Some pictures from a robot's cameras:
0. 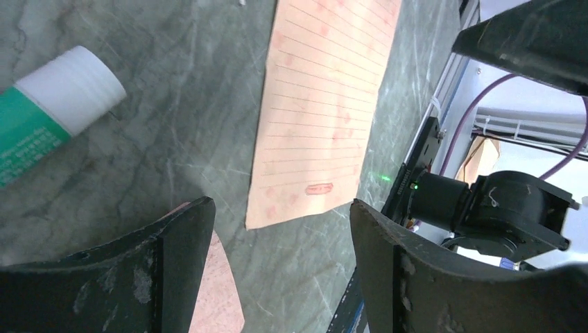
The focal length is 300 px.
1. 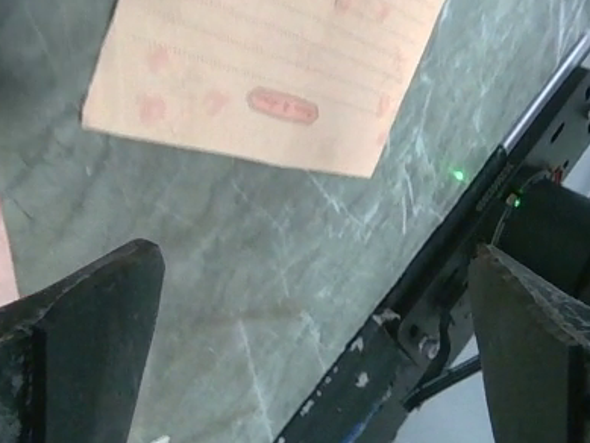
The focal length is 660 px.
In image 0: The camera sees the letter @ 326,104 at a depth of 8.4 inches.
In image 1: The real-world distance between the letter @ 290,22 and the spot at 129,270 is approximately 4.5 inches.
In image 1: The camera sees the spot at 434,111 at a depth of 11.6 inches.
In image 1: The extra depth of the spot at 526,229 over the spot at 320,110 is 4.3 inches.
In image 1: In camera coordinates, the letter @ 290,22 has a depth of 8.3 inches.
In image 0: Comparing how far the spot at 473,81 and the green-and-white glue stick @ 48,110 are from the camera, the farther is the spot at 473,81.
